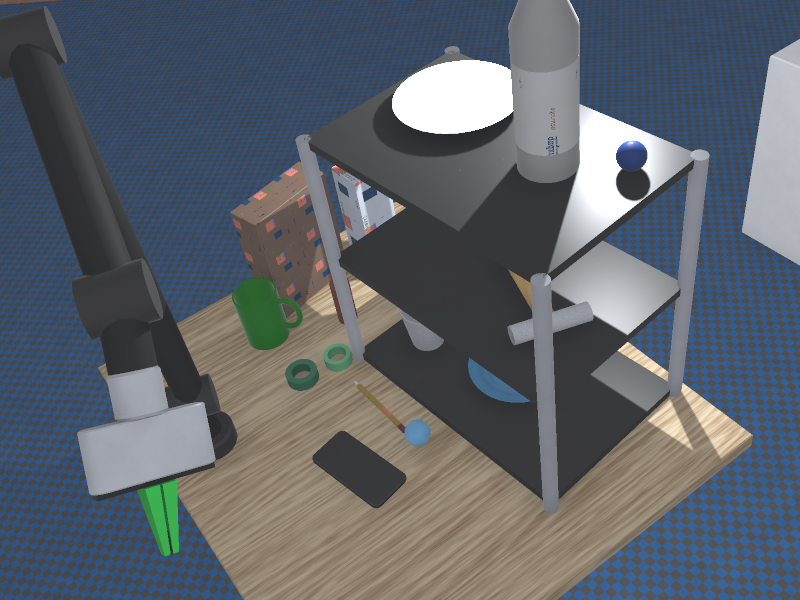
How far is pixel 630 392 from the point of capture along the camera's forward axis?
1376 mm

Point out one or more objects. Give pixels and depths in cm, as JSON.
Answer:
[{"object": "phone", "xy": [359, 469], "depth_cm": 135.3}]

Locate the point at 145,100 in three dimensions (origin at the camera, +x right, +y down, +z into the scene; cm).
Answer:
(-115.6, -90.6, 410.0)

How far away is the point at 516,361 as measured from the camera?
1.169m

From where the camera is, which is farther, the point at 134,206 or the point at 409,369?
the point at 134,206

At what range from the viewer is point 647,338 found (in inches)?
105.51

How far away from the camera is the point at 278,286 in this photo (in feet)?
5.136

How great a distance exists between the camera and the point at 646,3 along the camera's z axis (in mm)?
4078

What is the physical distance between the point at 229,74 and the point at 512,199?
335.7 centimetres

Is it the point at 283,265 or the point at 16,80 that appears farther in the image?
the point at 283,265

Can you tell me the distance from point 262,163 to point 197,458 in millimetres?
2843

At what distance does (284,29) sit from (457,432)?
3.438 metres

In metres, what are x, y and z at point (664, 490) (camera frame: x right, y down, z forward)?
(0.370, 0.267, 1.264)

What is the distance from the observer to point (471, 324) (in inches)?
48.31

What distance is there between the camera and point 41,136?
0.904 m

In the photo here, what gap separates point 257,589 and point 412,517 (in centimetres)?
23.6

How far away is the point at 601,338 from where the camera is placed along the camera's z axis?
1.176 meters

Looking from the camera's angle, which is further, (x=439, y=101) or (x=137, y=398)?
(x=439, y=101)
